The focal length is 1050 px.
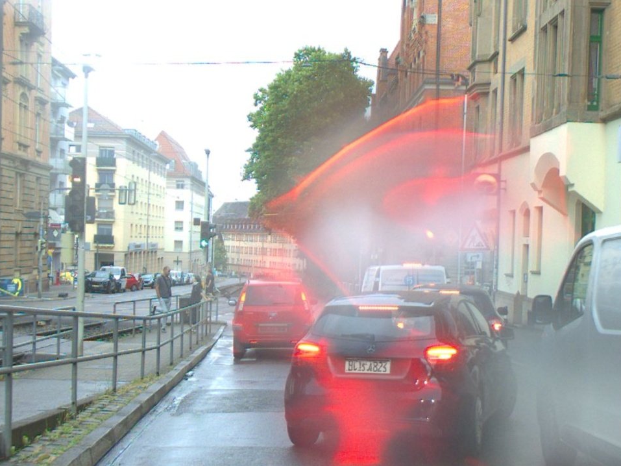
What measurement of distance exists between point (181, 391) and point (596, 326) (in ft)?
26.3

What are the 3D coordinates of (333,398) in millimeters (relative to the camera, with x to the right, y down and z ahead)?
(202, 1380, 9094)

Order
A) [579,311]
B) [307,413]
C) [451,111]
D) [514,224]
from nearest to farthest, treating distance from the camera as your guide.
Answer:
[579,311]
[307,413]
[514,224]
[451,111]

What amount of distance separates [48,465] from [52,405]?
3.05 meters

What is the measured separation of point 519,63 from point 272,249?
2458 centimetres

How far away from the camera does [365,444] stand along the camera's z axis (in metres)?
9.20

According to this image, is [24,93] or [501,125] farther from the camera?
[24,93]

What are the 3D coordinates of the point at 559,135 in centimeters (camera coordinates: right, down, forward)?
(558, -206, 2375)

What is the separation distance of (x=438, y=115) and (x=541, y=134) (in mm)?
34863

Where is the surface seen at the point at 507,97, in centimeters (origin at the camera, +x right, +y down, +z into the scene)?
(630, -412, 3385)

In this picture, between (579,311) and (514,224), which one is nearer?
(579,311)

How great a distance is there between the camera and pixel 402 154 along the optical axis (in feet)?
242

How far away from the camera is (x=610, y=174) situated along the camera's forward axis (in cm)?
2268

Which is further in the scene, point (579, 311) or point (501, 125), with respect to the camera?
point (501, 125)

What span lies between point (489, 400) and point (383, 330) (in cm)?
130

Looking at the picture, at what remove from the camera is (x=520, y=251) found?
31604mm

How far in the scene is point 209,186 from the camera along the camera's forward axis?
3359 centimetres

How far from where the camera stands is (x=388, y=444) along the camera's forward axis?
9.23 meters

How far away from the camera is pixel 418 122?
63277mm

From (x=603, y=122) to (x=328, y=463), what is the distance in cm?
1610

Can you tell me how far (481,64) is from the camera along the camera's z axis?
37621 millimetres

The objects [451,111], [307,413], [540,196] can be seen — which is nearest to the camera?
[307,413]

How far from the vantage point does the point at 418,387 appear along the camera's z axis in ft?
29.4
